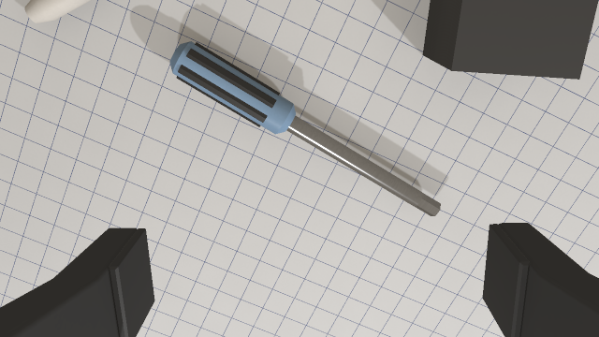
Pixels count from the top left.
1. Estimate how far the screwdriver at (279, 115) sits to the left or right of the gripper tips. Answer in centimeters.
1.4 centimeters left
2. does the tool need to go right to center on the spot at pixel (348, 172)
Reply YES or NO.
YES
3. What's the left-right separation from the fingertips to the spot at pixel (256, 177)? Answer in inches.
1.0 inches left
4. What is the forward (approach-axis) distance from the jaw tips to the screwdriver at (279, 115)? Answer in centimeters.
10.2 centimeters
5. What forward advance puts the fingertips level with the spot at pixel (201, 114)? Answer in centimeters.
11.6 centimeters
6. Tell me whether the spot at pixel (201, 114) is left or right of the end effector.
left
